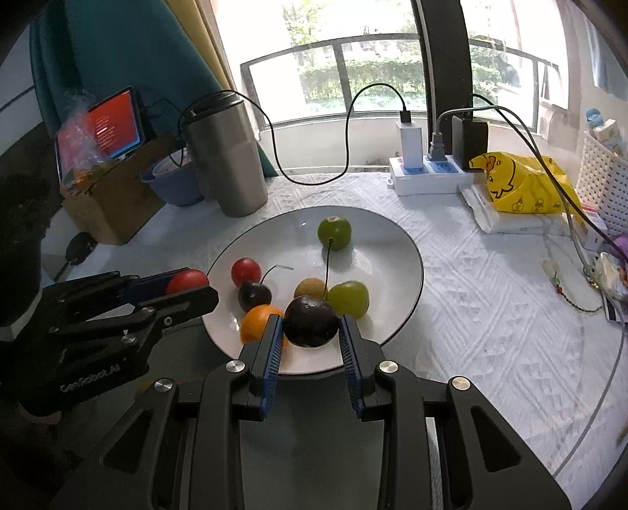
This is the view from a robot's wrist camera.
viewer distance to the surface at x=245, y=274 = 0.198 m.
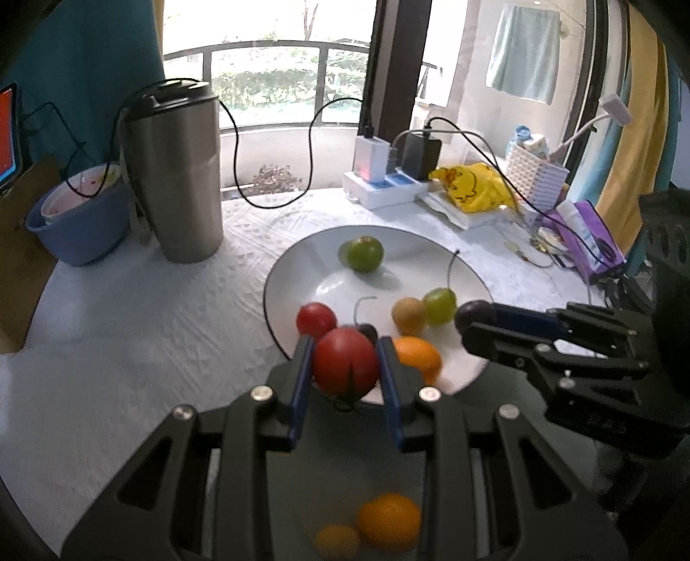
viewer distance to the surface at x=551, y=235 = 0.314 m.
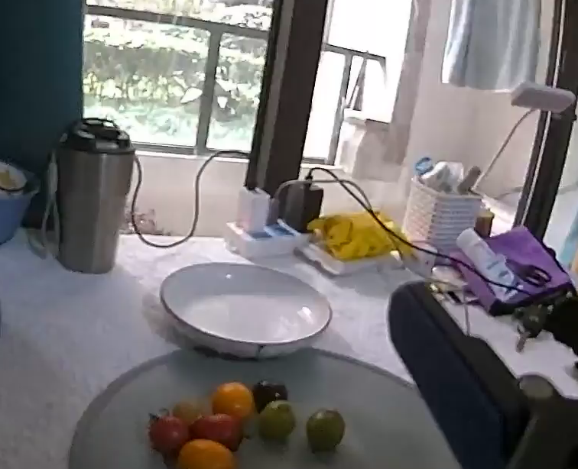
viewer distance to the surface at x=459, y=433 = 0.089 m.
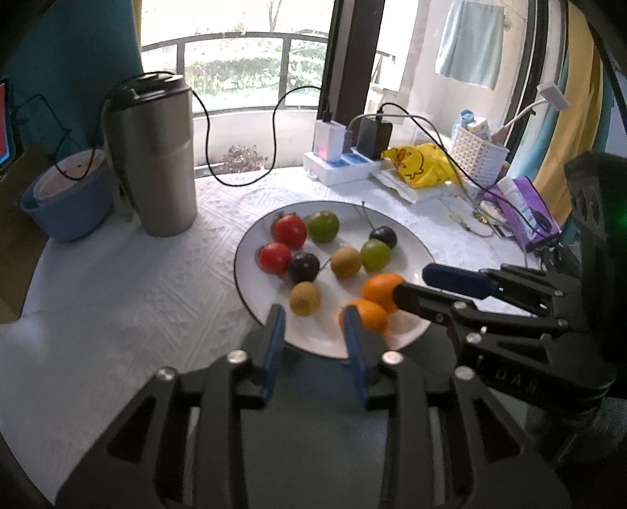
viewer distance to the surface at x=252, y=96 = 1.497 m.
